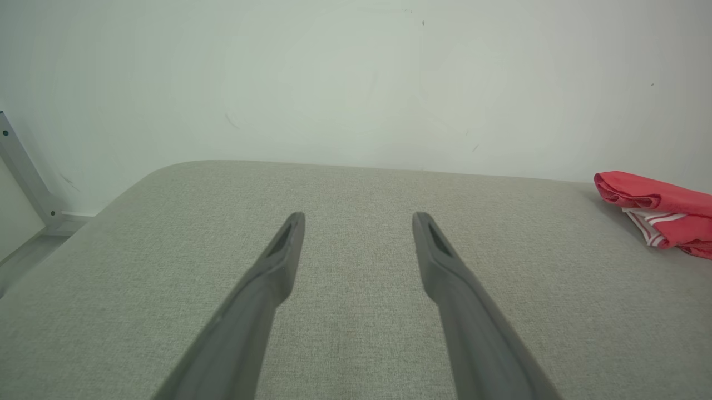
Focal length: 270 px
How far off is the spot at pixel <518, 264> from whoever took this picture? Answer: I'd say 28.7 centimeters.
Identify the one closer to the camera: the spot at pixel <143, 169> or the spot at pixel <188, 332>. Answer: the spot at pixel <188, 332>
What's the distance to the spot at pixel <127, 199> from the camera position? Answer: Its depth is about 36.5 centimeters.
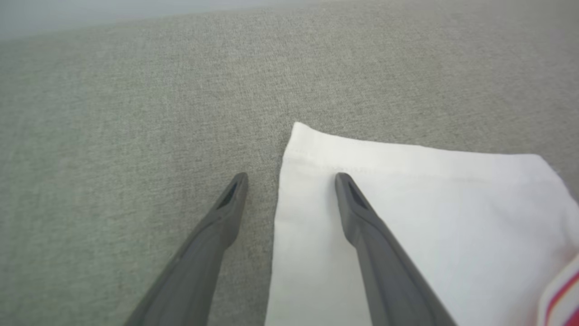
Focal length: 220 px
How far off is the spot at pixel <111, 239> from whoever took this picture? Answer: I'd say 8.2 centimeters.
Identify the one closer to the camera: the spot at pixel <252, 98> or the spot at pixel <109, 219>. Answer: the spot at pixel <109, 219>
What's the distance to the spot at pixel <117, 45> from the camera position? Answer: Its depth is about 12.8 centimeters.
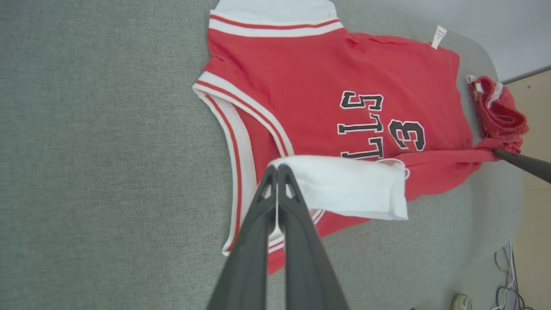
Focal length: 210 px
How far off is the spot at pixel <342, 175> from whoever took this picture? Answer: I'd say 13.2 centimeters.
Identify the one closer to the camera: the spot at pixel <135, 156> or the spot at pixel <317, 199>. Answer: the spot at pixel <317, 199>
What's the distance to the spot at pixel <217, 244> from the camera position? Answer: Its depth is about 17.0 centimeters.
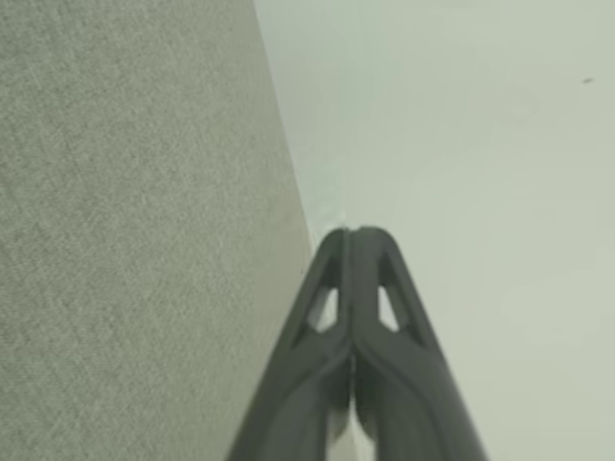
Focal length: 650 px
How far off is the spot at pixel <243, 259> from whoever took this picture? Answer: I'd say 27.8 centimeters.
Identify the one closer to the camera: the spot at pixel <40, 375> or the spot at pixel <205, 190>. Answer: the spot at pixel <40, 375>
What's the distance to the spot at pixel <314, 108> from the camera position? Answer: Its depth is about 62.3 centimeters.
